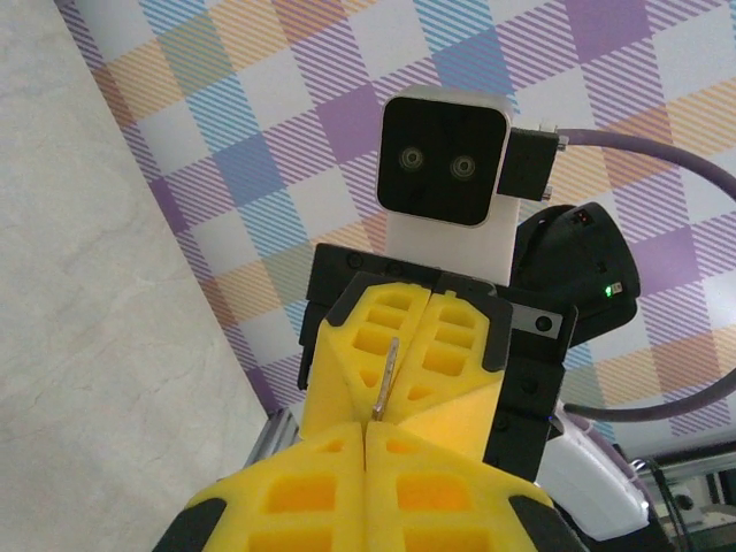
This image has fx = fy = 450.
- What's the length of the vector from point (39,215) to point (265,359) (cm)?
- approximately 42.5 centimeters
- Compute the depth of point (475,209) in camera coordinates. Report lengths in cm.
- approximately 15.6 centimeters
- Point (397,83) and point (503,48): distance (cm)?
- approximately 14.7 centimeters
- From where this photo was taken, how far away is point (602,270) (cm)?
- approximately 22.1 centimeters
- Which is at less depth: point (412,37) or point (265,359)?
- point (412,37)
